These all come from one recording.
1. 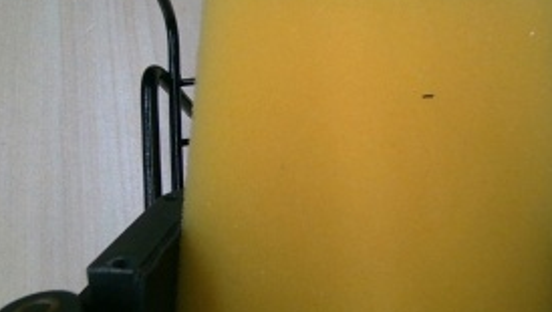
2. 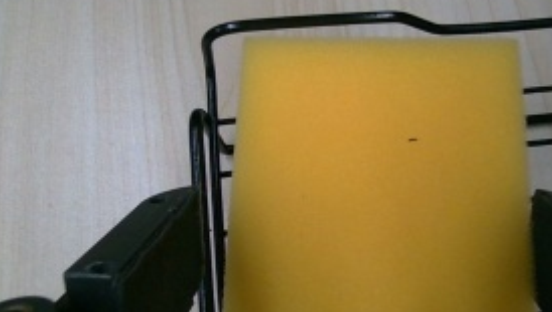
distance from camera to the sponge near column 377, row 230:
8.1 centimetres
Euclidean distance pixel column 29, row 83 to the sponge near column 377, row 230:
16.8 centimetres
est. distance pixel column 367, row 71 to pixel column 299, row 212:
3.0 centimetres
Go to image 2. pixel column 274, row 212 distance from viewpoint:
8.3 centimetres
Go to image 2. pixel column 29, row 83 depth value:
19.1 centimetres
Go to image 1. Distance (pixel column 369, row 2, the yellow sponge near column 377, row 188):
3.2 centimetres
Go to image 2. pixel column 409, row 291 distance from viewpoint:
7.9 centimetres
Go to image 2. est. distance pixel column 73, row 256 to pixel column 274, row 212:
11.9 centimetres
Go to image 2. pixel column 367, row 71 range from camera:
8.4 centimetres
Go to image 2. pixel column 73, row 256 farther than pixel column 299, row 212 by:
8.8 centimetres
